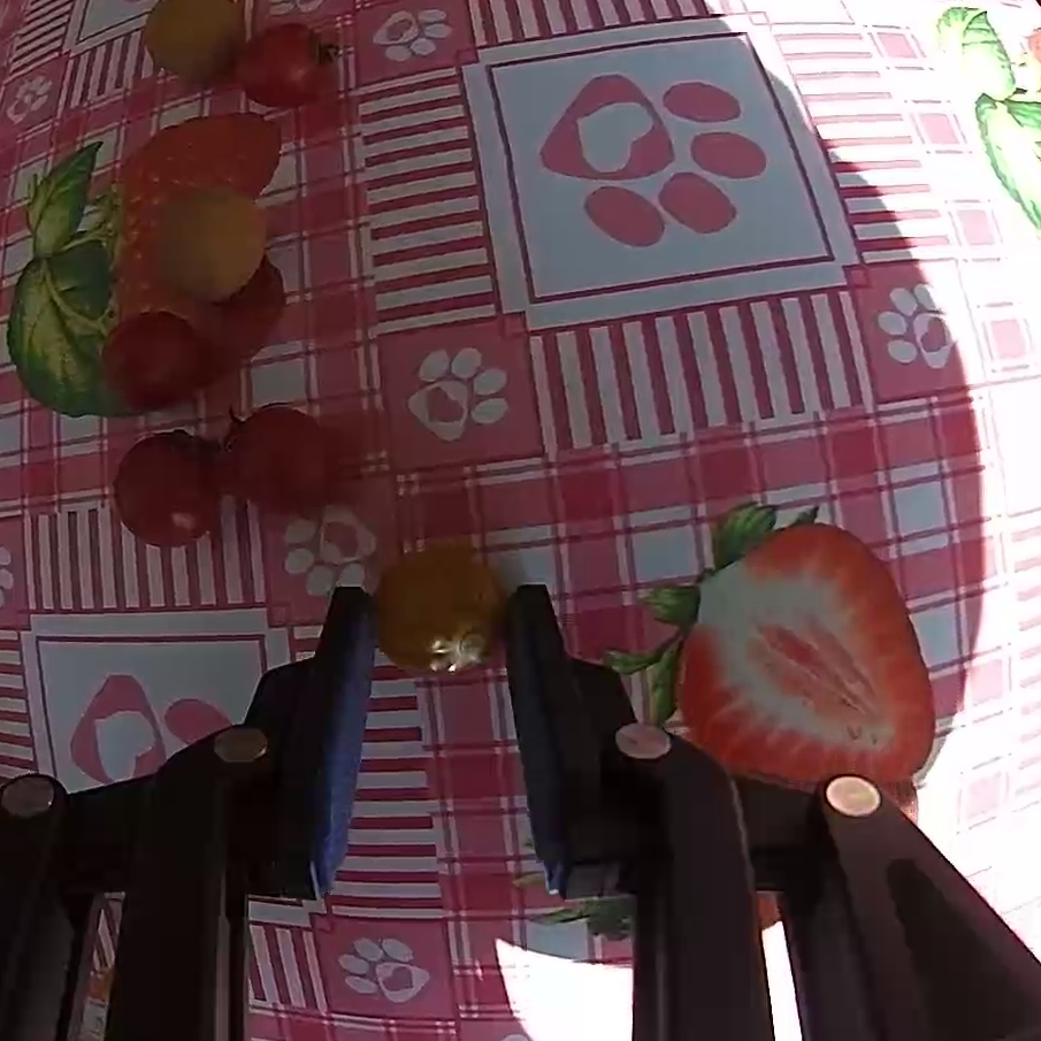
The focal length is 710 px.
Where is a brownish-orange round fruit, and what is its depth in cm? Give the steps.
Position in the image: (437, 599)
Opposite edges: (439, 544), (439, 672)
Size in pixels = 672 − 544 = 128 px
Physical size ≈ 2.2 cm
Depth = focal length × physical size / size in pixels = 710 × 2.2 / 128 = 12.2 cm
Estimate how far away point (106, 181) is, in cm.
16.9
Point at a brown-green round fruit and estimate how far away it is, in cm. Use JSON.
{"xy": [194, 28], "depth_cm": 15.0}
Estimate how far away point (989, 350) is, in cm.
11.6
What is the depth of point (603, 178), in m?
0.14
